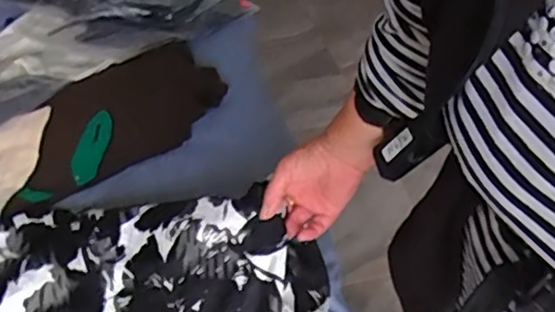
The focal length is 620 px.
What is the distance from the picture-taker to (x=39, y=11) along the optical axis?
1.20 m

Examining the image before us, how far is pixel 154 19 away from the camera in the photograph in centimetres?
116.4

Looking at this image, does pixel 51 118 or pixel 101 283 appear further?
pixel 51 118

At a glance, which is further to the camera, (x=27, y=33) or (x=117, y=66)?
(x=27, y=33)

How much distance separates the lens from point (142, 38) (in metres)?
1.08

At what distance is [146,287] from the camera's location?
0.67 meters

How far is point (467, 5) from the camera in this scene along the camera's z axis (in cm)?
26.7

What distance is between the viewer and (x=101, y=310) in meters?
0.68

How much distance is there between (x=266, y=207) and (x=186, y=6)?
0.69 metres

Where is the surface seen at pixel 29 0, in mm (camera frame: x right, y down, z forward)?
(-494, -310, 1233)

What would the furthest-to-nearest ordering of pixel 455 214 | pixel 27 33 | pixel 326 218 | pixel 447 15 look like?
1. pixel 27 33
2. pixel 326 218
3. pixel 455 214
4. pixel 447 15

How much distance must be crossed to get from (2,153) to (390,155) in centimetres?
61.0

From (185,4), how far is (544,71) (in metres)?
1.04

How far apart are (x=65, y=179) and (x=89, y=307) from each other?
26.4cm

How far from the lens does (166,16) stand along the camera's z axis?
46.23 inches

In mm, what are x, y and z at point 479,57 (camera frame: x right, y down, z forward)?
(86, -42, 264)

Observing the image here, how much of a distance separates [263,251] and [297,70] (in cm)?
131.6

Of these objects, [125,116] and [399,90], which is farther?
[125,116]

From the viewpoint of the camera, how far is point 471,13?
263 millimetres

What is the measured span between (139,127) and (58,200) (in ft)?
0.52

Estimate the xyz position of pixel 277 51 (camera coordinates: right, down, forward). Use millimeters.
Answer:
(1, -330, 1954)

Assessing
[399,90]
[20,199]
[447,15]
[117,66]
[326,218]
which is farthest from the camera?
[117,66]

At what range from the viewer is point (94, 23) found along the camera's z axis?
3.756ft
